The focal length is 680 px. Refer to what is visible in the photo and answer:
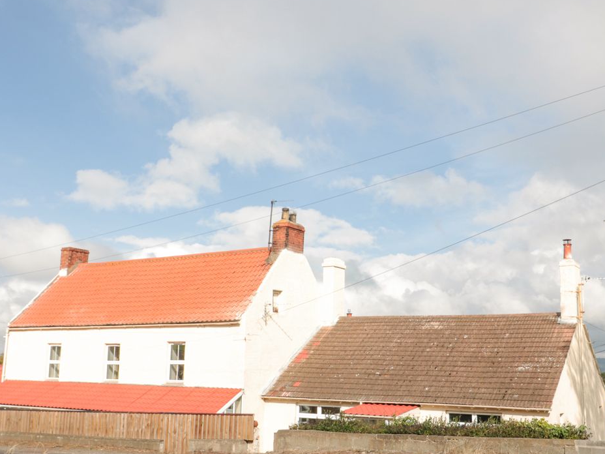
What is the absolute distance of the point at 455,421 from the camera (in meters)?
24.2

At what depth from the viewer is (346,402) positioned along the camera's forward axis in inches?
1043

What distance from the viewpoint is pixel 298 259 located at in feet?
107

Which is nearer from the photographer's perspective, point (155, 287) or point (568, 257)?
point (568, 257)

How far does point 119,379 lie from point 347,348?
10.8 metres

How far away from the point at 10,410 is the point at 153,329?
7.17 metres

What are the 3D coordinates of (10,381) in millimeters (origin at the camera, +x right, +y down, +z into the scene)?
(-15311, 8111, 35703)

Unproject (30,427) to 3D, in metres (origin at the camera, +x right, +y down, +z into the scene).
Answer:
(-11.10, 8.23, 27.81)

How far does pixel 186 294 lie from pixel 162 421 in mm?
8874

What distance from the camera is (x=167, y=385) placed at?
29.9m

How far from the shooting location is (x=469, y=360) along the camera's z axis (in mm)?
26311

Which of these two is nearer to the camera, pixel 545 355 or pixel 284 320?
pixel 545 355

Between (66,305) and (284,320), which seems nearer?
(284,320)

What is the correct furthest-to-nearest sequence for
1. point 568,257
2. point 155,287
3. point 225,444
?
1. point 155,287
2. point 568,257
3. point 225,444

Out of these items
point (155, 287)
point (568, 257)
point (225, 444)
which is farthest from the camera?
point (155, 287)

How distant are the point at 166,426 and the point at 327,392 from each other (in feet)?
22.1

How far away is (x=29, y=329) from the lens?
3577 centimetres

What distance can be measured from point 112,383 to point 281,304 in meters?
8.78

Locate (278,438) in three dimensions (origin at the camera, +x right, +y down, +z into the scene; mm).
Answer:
(-805, 7002, 22306)

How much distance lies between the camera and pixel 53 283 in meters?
39.5

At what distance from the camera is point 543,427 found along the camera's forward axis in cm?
1955

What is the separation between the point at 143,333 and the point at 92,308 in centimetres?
462

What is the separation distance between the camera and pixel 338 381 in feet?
91.3
